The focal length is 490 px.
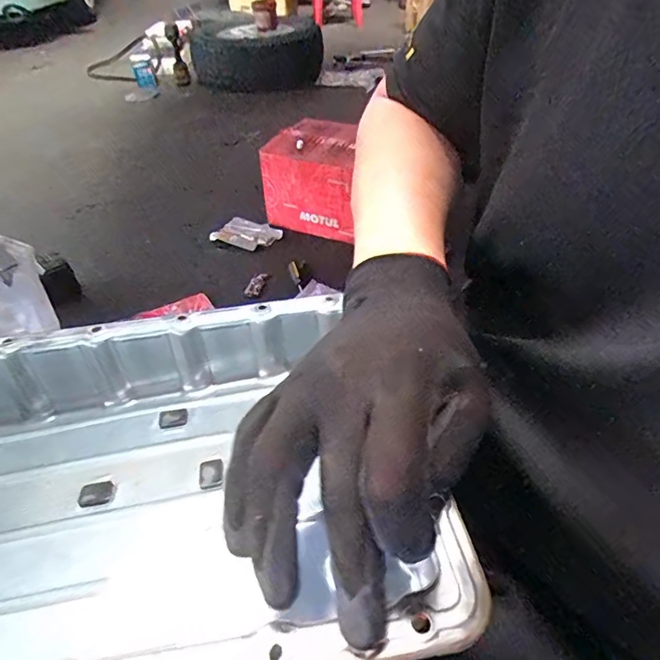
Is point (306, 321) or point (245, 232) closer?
point (306, 321)

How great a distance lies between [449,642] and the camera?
0.19 metres

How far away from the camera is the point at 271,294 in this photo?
1.26 m

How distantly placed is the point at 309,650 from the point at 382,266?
0.19 metres

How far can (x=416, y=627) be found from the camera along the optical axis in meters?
0.19

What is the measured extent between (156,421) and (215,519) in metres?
0.10

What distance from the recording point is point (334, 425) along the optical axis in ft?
0.64

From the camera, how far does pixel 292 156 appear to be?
1307mm

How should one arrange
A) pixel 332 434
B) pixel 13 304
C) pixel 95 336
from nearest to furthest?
pixel 332 434, pixel 95 336, pixel 13 304

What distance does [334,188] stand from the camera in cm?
128.7

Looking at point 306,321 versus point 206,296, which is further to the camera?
point 206,296

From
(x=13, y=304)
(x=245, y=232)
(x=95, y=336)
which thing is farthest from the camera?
(x=245, y=232)

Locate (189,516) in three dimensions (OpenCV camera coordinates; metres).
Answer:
(-0.086, 0.114, 0.300)

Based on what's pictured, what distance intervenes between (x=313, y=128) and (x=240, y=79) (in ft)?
4.08

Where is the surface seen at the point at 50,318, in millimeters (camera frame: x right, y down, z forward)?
(-492, -20, 868)

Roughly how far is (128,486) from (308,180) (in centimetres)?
112.1

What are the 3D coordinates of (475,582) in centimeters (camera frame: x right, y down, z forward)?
(6.0, 10.4, 20.3)

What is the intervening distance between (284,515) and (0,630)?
19.4cm

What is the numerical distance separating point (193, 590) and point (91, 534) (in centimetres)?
8.3

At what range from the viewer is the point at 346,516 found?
7.15 inches

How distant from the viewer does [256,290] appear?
4.133 ft

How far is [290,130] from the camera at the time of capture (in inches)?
55.07

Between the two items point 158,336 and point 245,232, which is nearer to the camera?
point 158,336
